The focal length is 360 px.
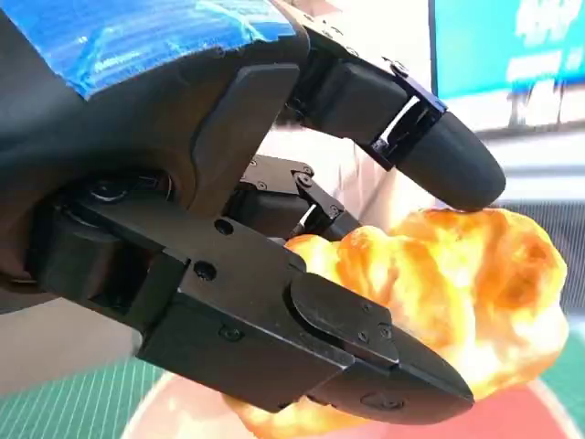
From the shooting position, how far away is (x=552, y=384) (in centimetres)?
28.0

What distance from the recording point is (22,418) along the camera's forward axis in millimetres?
316

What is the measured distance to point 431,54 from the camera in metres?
0.942

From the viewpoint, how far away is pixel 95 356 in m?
0.384

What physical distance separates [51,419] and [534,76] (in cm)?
113.4

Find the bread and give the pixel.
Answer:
(475, 293)

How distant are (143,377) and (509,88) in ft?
3.369

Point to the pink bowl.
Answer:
(548, 416)

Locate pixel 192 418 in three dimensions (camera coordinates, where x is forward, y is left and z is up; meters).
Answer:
(0.196, 0.054, -0.108)

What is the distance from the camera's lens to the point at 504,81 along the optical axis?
2.977 ft

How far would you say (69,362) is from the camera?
1.231ft

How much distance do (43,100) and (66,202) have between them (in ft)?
0.051

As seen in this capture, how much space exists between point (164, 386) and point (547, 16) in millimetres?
1099

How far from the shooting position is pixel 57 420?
0.309 metres

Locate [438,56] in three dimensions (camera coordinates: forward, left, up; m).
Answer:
(0.934, -0.386, 0.435)

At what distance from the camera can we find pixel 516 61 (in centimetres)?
88.6
